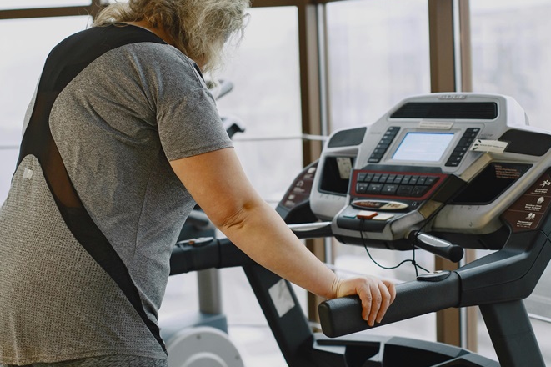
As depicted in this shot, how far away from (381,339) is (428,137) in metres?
0.52

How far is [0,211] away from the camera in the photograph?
59.4 inches

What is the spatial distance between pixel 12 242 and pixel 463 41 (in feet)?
6.57

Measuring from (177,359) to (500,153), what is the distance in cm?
143

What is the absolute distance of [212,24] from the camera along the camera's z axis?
5.28ft

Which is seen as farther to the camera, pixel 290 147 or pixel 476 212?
pixel 290 147

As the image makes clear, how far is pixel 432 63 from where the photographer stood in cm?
296

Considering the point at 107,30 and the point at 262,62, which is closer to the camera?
the point at 107,30

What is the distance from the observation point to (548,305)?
275 cm

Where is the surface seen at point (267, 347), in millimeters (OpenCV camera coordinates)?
(-34, 752, 3836)

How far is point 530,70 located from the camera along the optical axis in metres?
2.81

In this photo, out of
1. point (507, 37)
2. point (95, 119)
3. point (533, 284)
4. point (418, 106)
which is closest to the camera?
point (95, 119)

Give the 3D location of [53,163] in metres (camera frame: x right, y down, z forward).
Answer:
(-0.38, -0.03, 1.44)

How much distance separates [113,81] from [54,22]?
255cm

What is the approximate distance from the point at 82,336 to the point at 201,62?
57cm

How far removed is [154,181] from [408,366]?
90 centimetres

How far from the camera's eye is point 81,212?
1.42 m

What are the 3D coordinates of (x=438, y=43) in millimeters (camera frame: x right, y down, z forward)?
(569, -489, 2944)

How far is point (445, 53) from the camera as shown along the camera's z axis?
2970 millimetres

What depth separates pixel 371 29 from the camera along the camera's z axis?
338 cm

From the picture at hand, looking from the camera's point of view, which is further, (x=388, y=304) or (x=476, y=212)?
(x=476, y=212)

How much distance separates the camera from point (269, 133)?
3.76 m

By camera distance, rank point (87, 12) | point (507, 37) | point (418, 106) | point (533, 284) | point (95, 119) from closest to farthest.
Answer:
1. point (95, 119)
2. point (533, 284)
3. point (418, 106)
4. point (507, 37)
5. point (87, 12)
